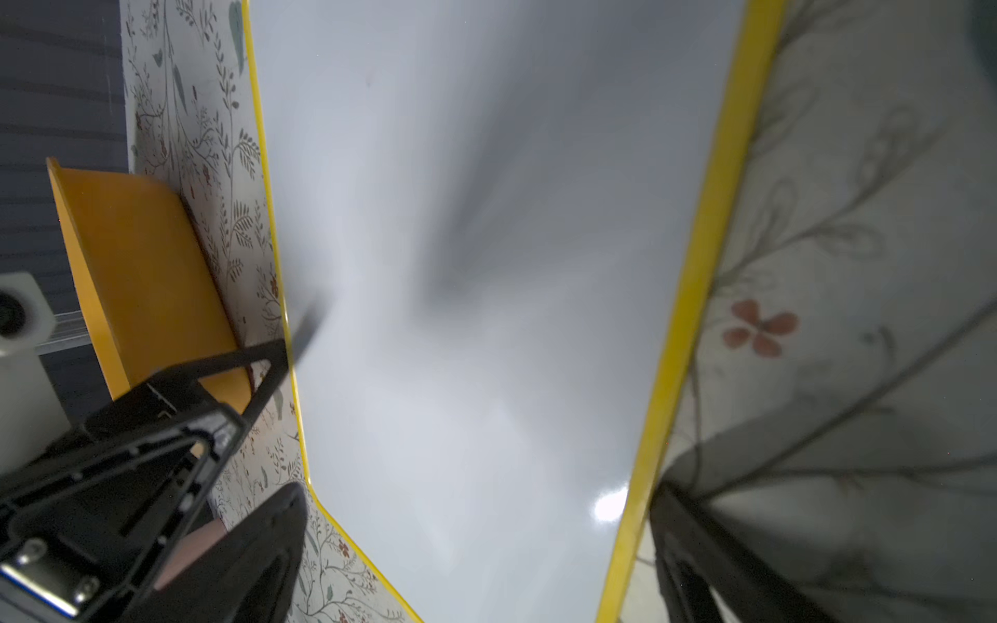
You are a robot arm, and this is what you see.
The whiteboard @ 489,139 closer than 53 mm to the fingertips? no
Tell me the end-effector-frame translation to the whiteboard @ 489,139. 1 mm right, 83 mm up, 51 mm forward
